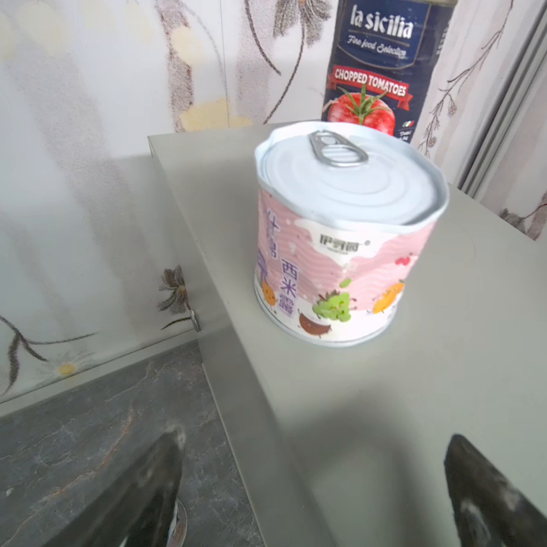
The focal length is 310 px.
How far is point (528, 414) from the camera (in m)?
0.124
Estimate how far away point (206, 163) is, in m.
0.225
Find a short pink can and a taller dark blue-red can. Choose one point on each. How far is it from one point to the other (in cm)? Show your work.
Short pink can: at (344, 237), depth ≈ 9.6 cm
Taller dark blue-red can: at (383, 66), depth ≈ 19.1 cm
Difference in the image plane ≈ 11.4 cm
Depth difference = 19.1 - 9.6 = 9.5 cm
Straight-line distance = √(difference in the image plane² + depth difference²) = √(11.4² + 9.5²) = 14.8 cm
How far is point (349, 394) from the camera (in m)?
0.120
